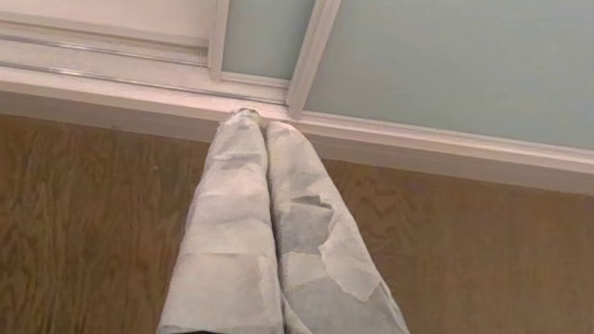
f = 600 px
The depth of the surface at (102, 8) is 74.5 cm.
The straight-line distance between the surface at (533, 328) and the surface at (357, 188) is 26.5 cm.
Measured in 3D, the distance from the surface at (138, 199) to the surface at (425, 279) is 36.6 cm.
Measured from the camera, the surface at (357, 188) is 79.4 cm away.
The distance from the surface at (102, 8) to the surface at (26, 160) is 21.9 cm.
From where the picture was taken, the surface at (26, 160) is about 71.8 cm away.
